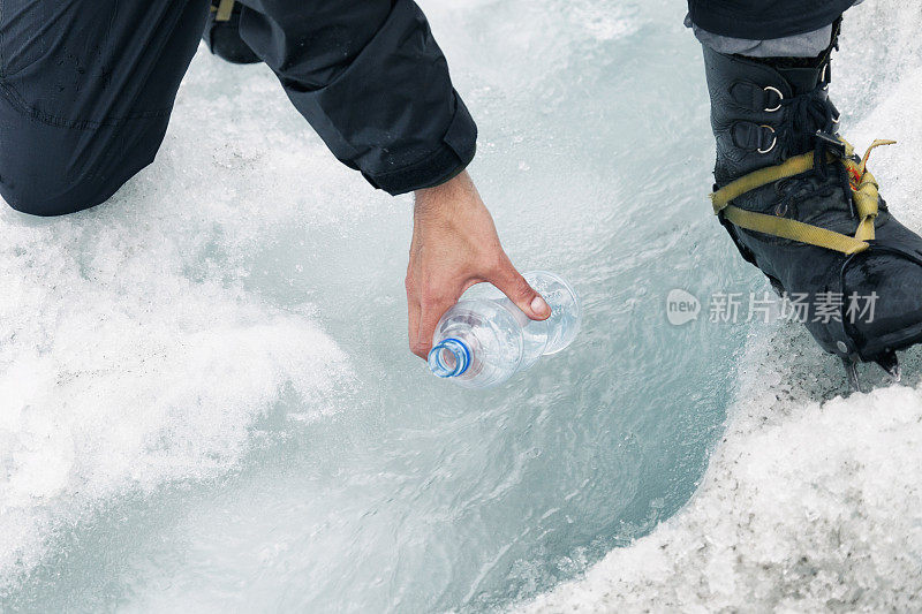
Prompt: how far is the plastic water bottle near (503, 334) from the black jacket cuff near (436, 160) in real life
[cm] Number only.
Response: 20.0

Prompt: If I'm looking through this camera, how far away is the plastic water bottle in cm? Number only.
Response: 118.3

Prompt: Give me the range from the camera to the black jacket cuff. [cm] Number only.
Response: 105.8

